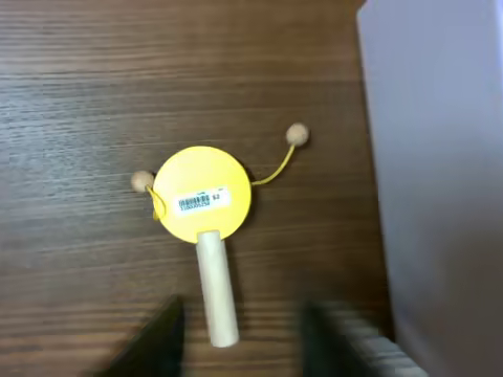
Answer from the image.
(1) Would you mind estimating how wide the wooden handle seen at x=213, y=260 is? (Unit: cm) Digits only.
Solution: 1.5
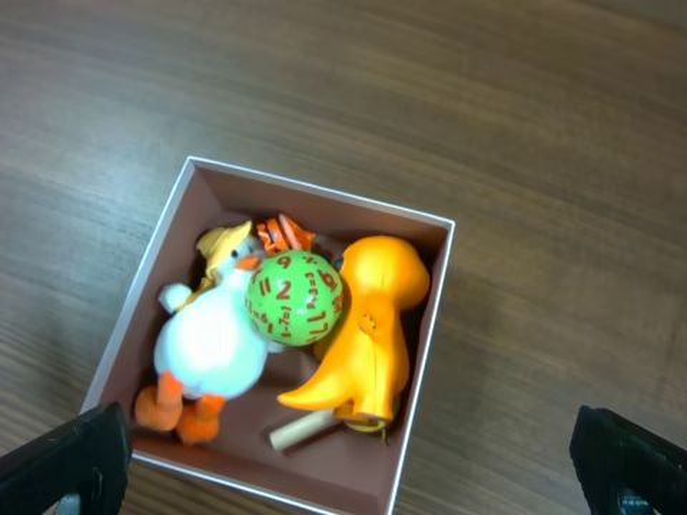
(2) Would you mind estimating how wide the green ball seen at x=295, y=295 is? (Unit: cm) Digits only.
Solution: 6.0
